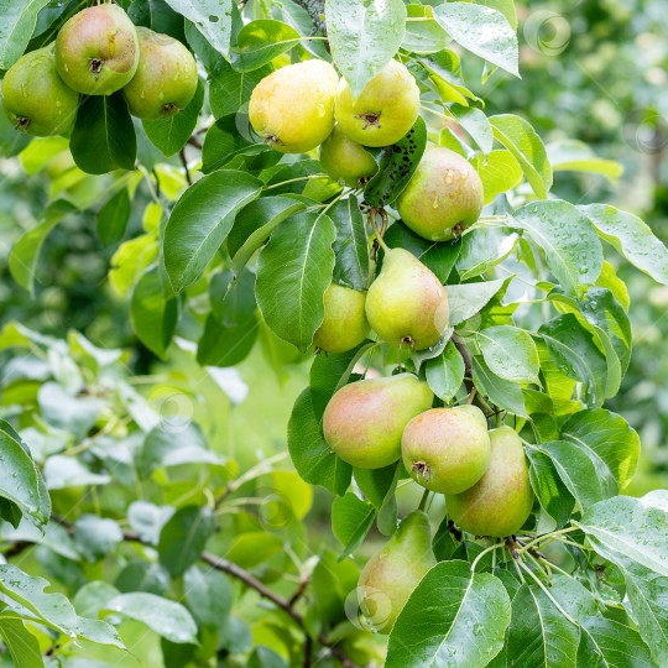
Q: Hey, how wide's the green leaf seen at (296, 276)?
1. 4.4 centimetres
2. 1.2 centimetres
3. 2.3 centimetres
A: 1
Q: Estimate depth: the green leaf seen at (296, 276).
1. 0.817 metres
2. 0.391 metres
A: 1
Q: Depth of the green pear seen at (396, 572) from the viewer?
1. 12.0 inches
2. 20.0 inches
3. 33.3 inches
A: 3
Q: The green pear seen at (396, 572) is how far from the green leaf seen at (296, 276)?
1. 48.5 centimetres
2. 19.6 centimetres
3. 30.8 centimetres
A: 2
